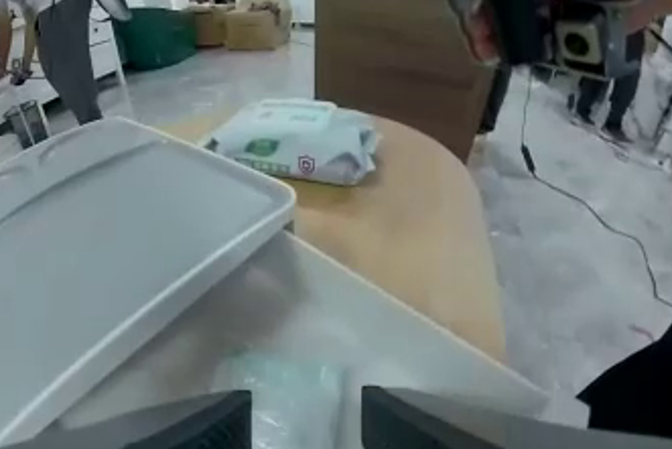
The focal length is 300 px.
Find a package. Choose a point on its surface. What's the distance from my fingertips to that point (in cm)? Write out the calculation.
Where the fingertips would meet: pixel (326, 384), depth ~ 11.0 cm
Package: pixel (321, 143), depth ~ 30.7 cm
Ahead = object depth - fingertip depth = 30.7 - 11.0 = 19.7 cm
Right of the fingertips ~ 0.9 cm
Down from the fingertips ~ -15.8 cm
Total distance = sqrt(ahead**2 + right**2 + down**2) = sqrt(19.7**2 + 0.9**2 + (-15.8)**2) = 25.3 cm
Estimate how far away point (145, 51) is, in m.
2.659
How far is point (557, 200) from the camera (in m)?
1.110
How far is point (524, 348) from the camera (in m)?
0.669
